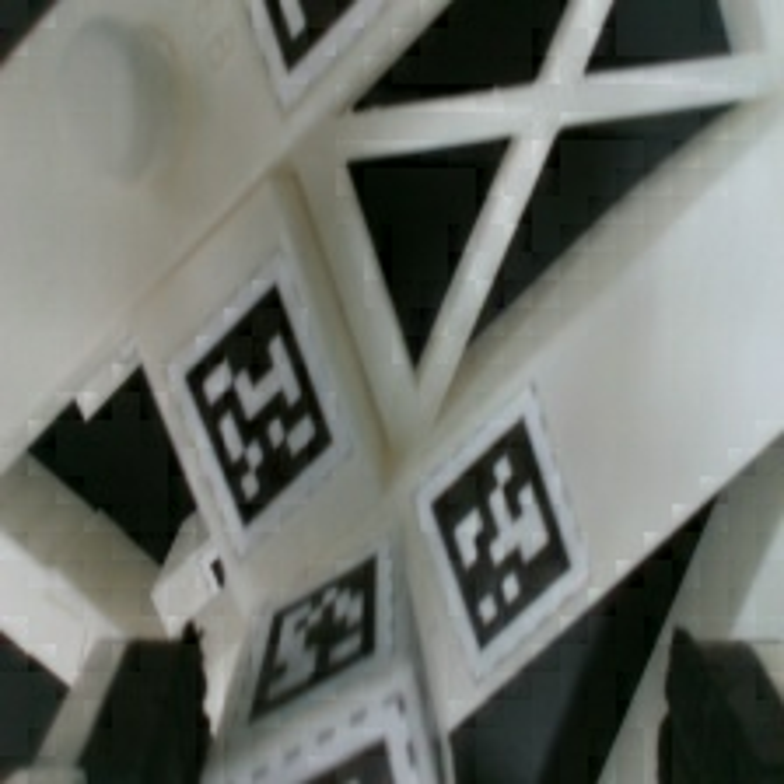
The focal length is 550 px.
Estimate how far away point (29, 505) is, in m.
0.196
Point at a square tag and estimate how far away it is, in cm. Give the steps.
Location: (495, 519)
Edge pixels: (435, 555), (569, 514)
Apparent span = sqrt((569 - 435)^2 + (555 - 514)^2) = 140 px
Actual span: about 2.6 cm
Depth = focal length * actual span / apparent span = 550 * 2.6 / 140 = 10.2 cm
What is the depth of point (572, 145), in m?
0.190
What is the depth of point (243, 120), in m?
0.097
